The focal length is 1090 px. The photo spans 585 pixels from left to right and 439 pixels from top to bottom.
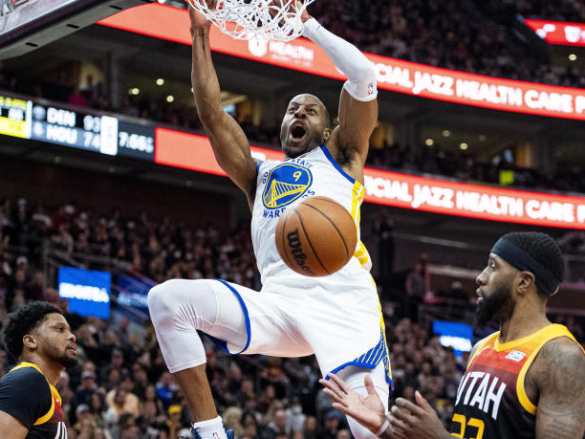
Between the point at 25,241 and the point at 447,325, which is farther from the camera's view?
the point at 447,325

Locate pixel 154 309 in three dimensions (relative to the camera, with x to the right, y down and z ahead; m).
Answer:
(-0.72, 0.47, 5.66)

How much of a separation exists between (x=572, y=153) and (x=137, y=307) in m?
19.6

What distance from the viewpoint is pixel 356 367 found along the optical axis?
18.9 ft

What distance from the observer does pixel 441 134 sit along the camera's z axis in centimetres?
3397

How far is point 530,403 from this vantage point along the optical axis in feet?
13.2

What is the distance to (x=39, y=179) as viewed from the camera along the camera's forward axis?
88.9 feet

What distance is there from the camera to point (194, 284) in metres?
5.68

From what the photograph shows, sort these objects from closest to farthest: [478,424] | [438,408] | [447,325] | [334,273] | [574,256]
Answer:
[478,424] → [334,273] → [438,408] → [447,325] → [574,256]

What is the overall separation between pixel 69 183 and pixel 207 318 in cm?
2251

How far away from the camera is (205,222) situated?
29.5 metres

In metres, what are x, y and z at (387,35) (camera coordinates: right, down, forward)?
(2.56, -4.95, 29.52)

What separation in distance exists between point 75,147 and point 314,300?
17.7 metres

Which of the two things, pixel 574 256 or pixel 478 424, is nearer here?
pixel 478 424

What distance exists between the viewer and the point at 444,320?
25919mm

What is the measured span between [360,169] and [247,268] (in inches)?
678

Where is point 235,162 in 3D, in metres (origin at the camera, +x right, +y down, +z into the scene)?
(-0.33, -0.33, 6.23)

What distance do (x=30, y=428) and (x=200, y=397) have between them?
2.87 feet

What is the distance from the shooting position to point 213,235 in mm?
25454

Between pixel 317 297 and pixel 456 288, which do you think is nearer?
pixel 317 297

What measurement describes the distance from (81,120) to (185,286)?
59.1 feet

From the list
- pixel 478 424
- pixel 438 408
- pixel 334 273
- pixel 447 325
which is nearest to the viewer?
pixel 478 424

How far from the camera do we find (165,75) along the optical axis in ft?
96.1
